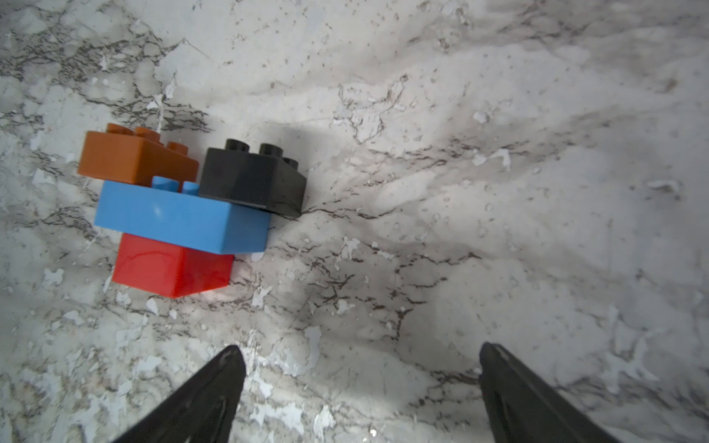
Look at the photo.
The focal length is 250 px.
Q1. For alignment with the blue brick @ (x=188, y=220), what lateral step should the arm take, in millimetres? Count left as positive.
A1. 67

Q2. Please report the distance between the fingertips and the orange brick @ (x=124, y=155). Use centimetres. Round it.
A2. 13

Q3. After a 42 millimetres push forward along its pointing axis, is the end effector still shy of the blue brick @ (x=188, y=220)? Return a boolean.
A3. False

